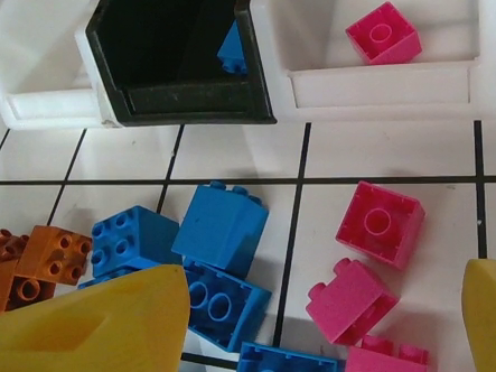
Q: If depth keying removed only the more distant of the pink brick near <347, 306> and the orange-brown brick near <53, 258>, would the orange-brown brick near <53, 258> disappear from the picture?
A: yes
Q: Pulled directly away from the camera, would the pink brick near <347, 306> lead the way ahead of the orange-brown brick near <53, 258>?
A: no
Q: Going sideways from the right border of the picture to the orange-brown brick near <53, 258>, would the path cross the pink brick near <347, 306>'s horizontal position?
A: yes
